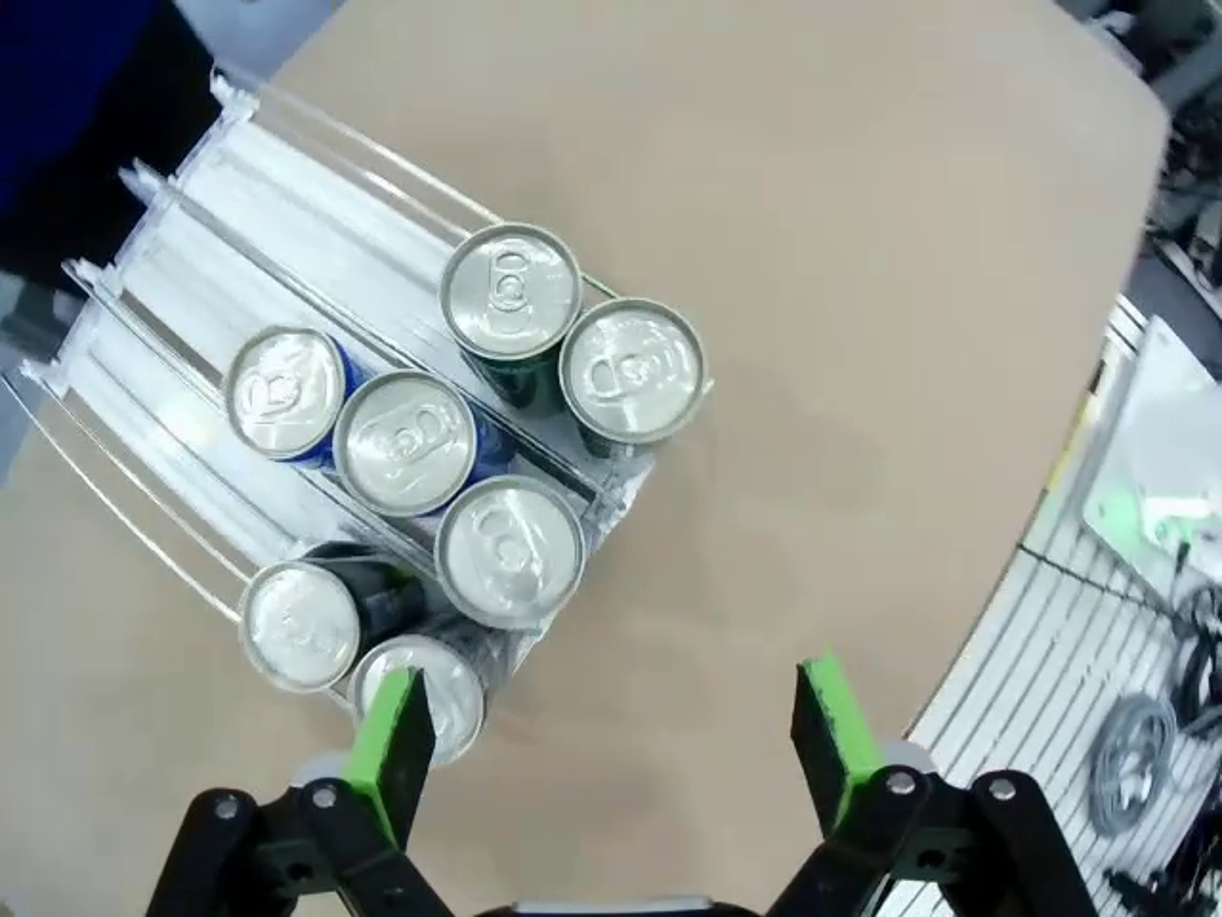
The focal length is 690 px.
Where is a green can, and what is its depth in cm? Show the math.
Position in the image: (510, 281)
Opposite edges: (440, 301), (572, 326)
Size in pixels = sqrt((572 - 440)^2 + (326 - 301)^2) = 134 px
True size ≈ 4.9 cm
Depth = focal length * true size / size in pixels = 690 * 4.9 / 134 = 25.2 cm
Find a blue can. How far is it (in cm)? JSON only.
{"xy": [291, 381], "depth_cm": 23.5}
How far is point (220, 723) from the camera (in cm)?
35.5
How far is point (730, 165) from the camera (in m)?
0.39
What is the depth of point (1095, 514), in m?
0.52
